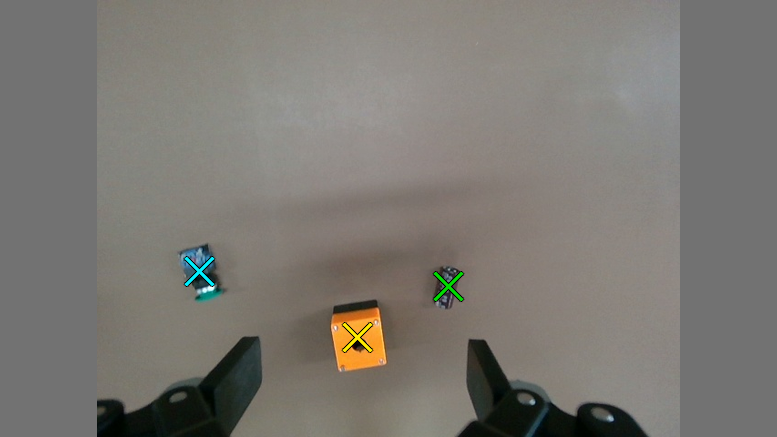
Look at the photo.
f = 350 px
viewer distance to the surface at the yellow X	0.513 meters
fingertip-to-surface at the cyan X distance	0.427 meters
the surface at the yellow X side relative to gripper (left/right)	left
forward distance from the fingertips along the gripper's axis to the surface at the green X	0.377 meters
